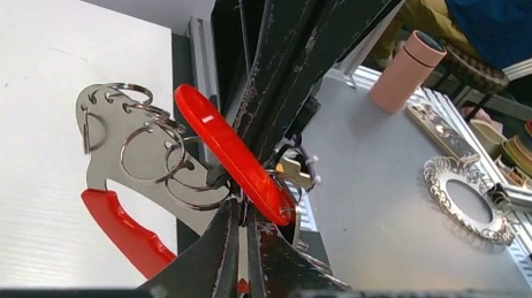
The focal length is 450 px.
**Counting the glossy red tag at pixel <235, 158> and the pink tumbler, how many lie further right in the image than the pink tumbler: one or none?**
None.

**Should I tell someone to clear more table space for the glossy red tag at pixel <235, 158> than for the pink tumbler?**
No.

**Would the pink tumbler need a longer hook than the glossy red tag at pixel <235, 158> to pull it in to the camera?**
Yes.

**Starting at the glossy red tag at pixel <235, 158> in the picture, which direction, right or left, leads horizontally to the pink tumbler?**
Right.

**To get the pink tumbler sharp after focusing on the glossy red tag at pixel <235, 158>, would the focus have to move farther out?**
Yes.

**Plotting raw top-origin pixel (x, y) centers on a standard y-up chart, which point sits nearer the chart's top, the glossy red tag at pixel <235, 158> or the pink tumbler?**
The glossy red tag.

